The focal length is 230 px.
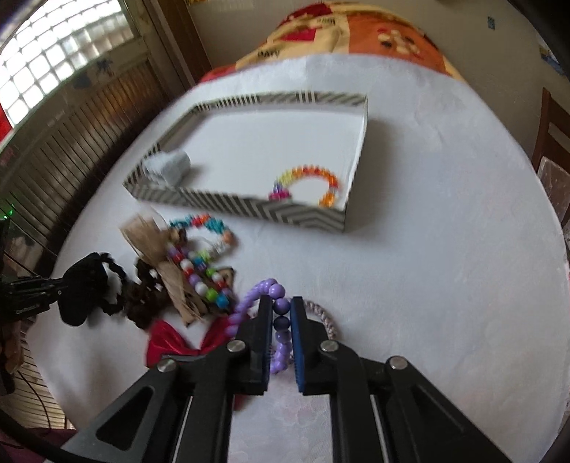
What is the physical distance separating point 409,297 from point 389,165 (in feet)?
0.520

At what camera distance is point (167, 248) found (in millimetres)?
177

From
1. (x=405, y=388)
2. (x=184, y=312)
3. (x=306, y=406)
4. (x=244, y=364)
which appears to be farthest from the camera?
(x=184, y=312)

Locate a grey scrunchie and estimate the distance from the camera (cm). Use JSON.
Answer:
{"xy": [171, 166], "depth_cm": 26.8}

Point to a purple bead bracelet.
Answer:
(278, 324)

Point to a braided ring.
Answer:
[324,316]

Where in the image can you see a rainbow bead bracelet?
(310, 181)

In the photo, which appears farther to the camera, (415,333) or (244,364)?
(415,333)

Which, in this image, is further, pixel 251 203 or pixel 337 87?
pixel 337 87

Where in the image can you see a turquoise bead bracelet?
[205, 222]

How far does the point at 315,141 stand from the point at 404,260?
192 mm

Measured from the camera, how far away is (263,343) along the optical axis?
0.081m

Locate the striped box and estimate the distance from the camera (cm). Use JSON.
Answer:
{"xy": [310, 216], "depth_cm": 19.3}

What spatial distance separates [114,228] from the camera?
11.16 inches

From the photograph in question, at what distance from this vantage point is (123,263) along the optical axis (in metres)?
0.237

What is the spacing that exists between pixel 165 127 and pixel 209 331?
19.29 inches

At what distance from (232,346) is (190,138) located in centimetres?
39.5

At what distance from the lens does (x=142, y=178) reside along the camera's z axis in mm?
313

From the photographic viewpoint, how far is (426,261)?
0.169 meters

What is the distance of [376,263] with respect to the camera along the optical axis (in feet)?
0.587

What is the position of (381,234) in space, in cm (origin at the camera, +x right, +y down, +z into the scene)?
(8.8, 0.2, 19.3)

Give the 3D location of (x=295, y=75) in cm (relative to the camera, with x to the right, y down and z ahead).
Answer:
(2.2, -30.0, 35.5)

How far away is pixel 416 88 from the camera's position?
0.291 metres
